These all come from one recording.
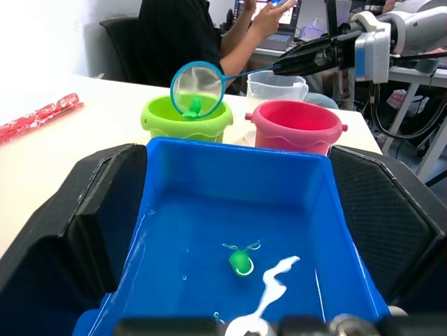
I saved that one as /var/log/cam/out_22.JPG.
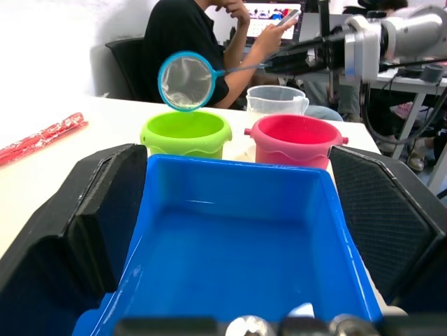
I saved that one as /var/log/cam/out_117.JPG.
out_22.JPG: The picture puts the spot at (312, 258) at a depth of 26 centimetres.
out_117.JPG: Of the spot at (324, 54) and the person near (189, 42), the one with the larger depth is the person near (189, 42).
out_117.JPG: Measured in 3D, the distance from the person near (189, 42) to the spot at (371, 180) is 89 centimetres.
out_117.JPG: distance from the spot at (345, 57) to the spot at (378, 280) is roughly 31 centimetres
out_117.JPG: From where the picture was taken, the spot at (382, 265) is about 7 centimetres away.
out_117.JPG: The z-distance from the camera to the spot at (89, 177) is 7 centimetres.
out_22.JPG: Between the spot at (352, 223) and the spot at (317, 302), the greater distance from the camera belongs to the spot at (317, 302).
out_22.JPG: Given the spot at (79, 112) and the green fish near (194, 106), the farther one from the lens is the spot at (79, 112).
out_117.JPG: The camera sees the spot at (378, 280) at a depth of 7 centimetres.
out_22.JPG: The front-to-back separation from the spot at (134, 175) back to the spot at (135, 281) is 15 centimetres.
